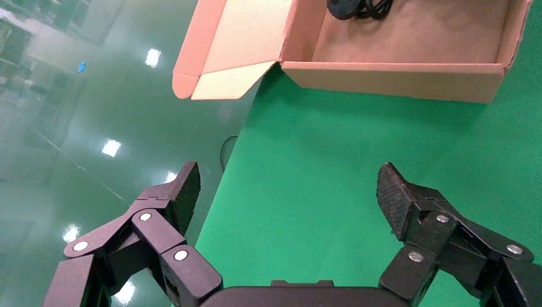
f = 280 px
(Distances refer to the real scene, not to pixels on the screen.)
What distance is there between point (439, 153) and point (496, 176)? Tell me briefly.
Close to 4.3cm.

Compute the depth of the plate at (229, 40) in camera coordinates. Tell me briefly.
The camera can't see the plate from here.

Point to the box, then give the depth in centimetres.
(396, 79), 23.5cm

